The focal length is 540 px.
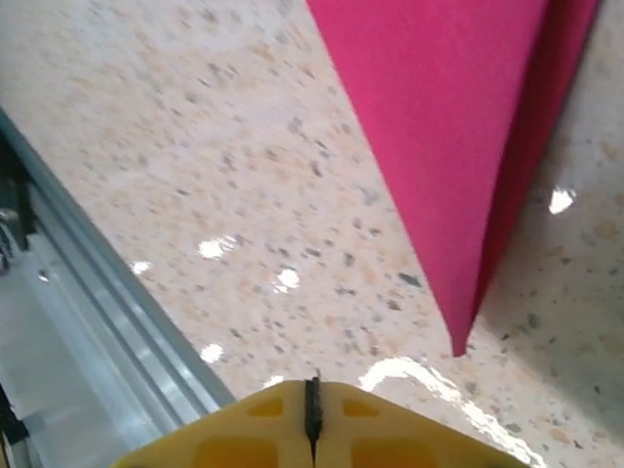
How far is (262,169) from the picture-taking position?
5.70 inches

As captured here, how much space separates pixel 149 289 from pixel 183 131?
0.298 feet

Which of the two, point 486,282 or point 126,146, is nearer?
point 486,282

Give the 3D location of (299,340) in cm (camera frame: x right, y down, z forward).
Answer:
(-0.4, 3.0, 15.6)

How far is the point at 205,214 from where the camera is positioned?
17.6cm

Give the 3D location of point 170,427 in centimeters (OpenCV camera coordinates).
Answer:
(-6.9, 9.3, 26.3)

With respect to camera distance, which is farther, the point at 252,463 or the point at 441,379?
the point at 441,379

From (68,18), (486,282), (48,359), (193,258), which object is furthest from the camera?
(48,359)

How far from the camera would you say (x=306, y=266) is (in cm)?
14.2

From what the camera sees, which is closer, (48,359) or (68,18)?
(68,18)

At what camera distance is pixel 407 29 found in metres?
0.094

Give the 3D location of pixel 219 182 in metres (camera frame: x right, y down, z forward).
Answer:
(-0.028, -0.016, 0.164)

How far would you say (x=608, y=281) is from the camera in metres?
0.084

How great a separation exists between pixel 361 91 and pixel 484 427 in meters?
0.073

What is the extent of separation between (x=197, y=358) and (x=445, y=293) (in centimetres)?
13.8

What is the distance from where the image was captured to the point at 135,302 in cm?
25.2

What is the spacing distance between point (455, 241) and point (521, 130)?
0.94 inches

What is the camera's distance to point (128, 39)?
181 mm

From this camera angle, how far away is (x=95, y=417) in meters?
0.386

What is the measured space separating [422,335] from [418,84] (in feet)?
0.177

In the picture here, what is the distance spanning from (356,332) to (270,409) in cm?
5.7

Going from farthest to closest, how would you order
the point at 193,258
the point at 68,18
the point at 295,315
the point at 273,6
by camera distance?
the point at 68,18, the point at 193,258, the point at 295,315, the point at 273,6

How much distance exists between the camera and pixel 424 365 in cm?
12.0
